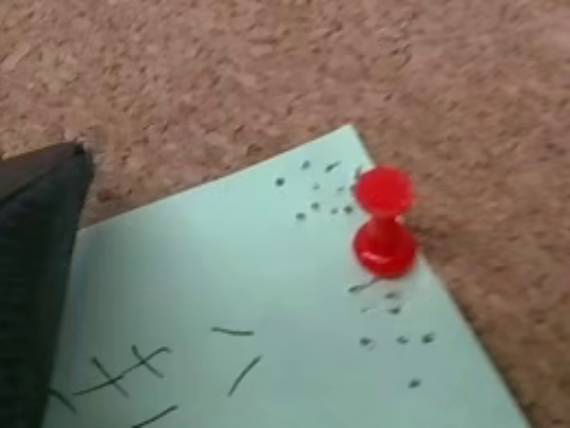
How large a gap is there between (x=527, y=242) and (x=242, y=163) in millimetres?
37

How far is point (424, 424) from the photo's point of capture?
95mm

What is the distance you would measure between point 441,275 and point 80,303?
43mm

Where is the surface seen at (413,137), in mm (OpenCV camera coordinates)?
(17, -10, 115)

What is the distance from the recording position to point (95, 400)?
98 mm

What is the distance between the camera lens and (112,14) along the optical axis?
12.8 centimetres

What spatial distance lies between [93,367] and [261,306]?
20 millimetres

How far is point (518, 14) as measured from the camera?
0.410ft

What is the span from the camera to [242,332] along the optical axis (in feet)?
0.332

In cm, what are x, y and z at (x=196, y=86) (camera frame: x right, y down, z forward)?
(-1.2, -1.8, 12.0)

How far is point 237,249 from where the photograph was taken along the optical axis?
107mm

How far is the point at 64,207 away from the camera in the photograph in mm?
94

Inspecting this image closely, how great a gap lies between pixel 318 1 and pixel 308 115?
2.2cm

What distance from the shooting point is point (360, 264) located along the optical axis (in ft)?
0.343

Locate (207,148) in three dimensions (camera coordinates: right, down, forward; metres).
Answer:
(-0.010, -0.009, 0.115)

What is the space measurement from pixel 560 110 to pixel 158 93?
5.5 cm

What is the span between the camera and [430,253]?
0.348ft
